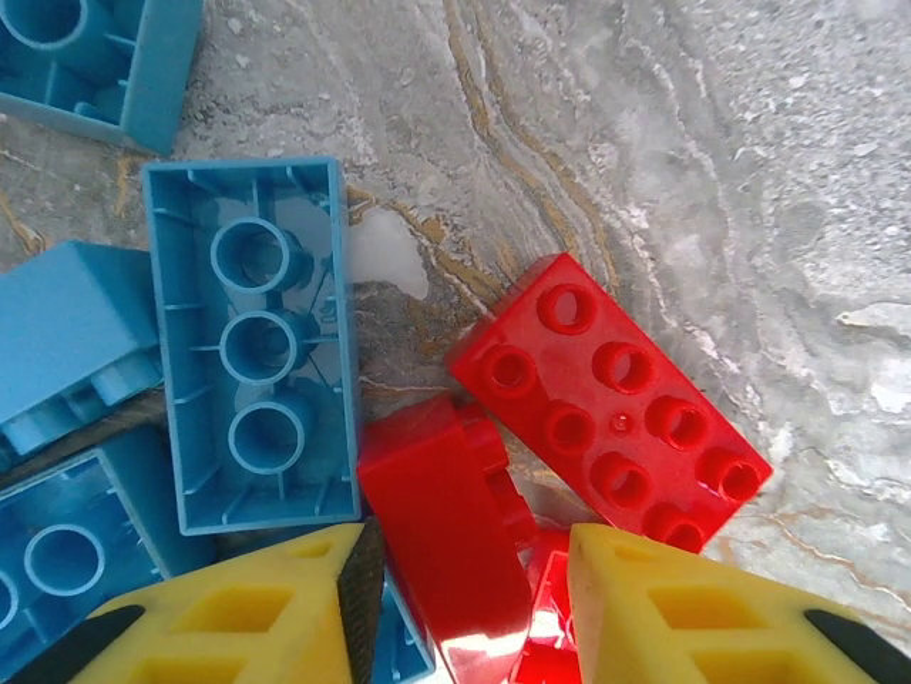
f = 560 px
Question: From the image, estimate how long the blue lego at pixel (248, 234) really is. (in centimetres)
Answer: 6.3

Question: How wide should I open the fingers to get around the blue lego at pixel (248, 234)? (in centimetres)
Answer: 3.2

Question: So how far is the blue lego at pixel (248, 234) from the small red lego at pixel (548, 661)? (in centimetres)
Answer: 11.0

